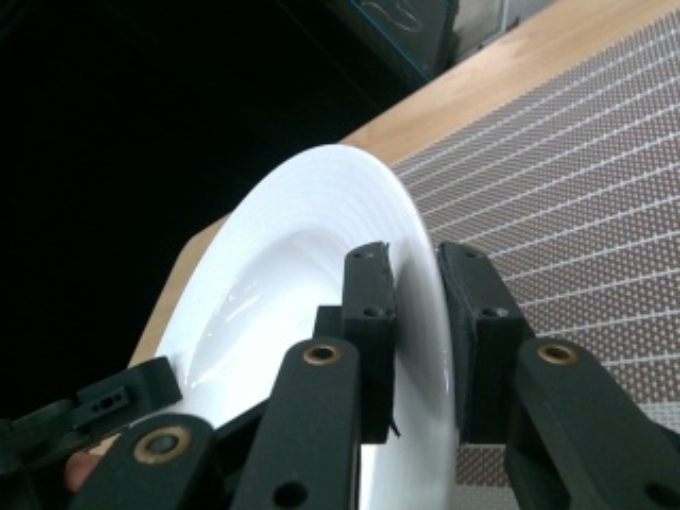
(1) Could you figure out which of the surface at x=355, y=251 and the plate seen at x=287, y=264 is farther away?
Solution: The plate seen at x=287, y=264.
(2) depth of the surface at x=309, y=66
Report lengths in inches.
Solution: About 49.4 inches.
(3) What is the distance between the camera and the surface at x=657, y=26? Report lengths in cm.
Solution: About 17.4 centimetres.
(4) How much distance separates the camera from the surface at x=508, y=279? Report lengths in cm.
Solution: About 17.3 centimetres.
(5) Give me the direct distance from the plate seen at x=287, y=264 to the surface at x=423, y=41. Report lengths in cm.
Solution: About 156.5 centimetres.
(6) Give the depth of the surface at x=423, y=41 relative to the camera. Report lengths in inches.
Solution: About 61.1 inches.
